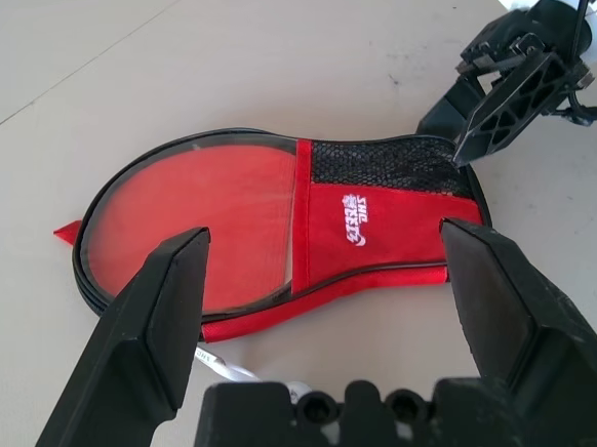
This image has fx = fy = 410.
Between point x=316, y=297 and point x=544, y=344, the greater distance from the camera belongs to point x=316, y=297.
Of point x=501, y=437 and point x=41, y=404, the one with the larger depth is point x=41, y=404.
From the viewpoint of this photo, point x=466, y=78 is 31 centimeters away.
From the lens, point x=552, y=362 is about 7 centimeters away.
From the lens, point x=357, y=45 is about 46 centimeters away.
